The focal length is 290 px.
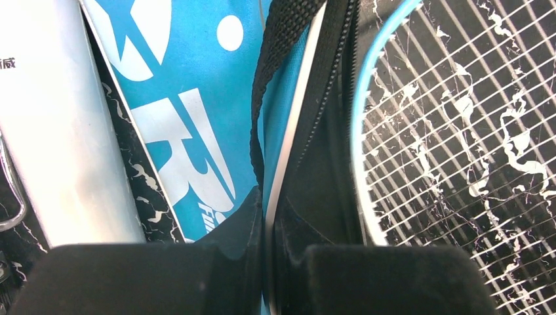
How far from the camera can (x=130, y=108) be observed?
0.232 m

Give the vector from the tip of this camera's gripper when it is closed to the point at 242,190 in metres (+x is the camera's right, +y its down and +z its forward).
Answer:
(-0.024, 0.009, 0.104)

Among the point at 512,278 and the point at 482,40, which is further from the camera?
the point at 512,278

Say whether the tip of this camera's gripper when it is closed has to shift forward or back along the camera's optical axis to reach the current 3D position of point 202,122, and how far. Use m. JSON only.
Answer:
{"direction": "forward", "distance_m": 0.086}

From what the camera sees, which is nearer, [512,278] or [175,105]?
[175,105]

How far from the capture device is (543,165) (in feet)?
0.803

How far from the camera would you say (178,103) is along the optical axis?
0.756ft

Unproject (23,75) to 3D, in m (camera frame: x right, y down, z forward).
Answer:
(-0.164, -0.057, 0.186)

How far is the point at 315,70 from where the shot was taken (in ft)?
0.285

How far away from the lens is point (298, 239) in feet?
0.262

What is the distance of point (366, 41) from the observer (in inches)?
8.37

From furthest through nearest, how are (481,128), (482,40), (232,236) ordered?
(481,128) → (482,40) → (232,236)

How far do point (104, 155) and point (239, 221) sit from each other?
15.6cm

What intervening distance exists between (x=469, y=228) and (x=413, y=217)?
2.22 inches

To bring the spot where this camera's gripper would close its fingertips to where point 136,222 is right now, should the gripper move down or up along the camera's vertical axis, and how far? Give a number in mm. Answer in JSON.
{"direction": "down", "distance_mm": 36}

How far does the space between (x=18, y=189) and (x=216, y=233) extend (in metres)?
0.262

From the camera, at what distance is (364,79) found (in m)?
0.207

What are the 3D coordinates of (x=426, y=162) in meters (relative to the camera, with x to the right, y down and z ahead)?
(0.133, 0.001, 0.245)

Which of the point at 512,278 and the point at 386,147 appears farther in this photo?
the point at 512,278

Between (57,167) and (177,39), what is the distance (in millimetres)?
125

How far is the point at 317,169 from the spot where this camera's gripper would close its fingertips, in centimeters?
8.3

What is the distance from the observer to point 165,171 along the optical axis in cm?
24.9

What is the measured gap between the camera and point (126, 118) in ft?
0.772

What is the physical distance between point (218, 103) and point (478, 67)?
208 millimetres

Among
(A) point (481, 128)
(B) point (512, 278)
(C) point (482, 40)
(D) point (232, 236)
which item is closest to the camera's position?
(D) point (232, 236)

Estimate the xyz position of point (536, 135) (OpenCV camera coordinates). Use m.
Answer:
(0.222, -0.021, 0.237)

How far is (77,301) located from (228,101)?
21.0 centimetres
